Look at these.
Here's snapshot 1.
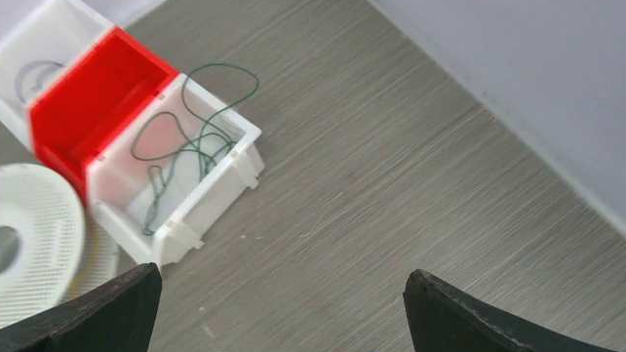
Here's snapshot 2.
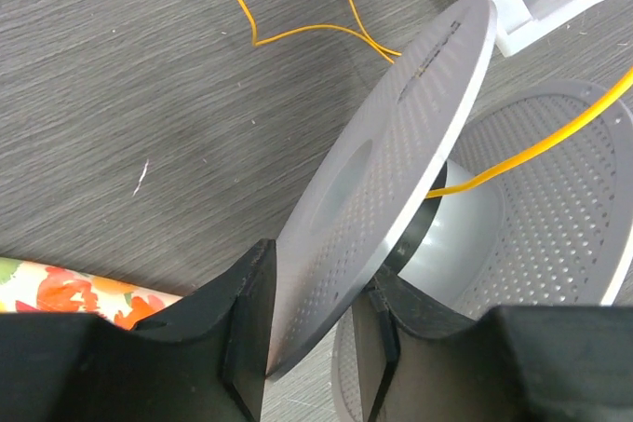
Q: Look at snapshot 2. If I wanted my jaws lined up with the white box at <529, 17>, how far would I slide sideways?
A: 0.157 metres right
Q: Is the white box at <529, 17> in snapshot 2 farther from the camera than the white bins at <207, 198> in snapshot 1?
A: No
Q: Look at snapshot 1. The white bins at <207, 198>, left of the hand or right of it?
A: Left
